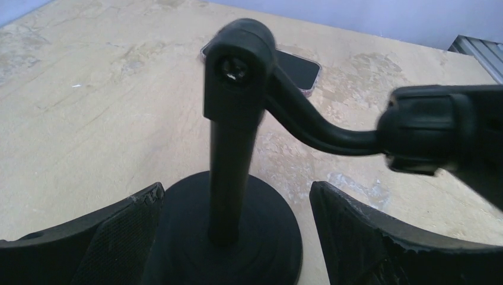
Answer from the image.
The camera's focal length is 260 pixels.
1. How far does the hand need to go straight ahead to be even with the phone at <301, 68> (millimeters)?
215 millimeters
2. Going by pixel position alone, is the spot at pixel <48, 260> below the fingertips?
yep
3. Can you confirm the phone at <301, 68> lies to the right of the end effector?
yep
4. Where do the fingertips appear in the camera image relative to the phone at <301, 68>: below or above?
below
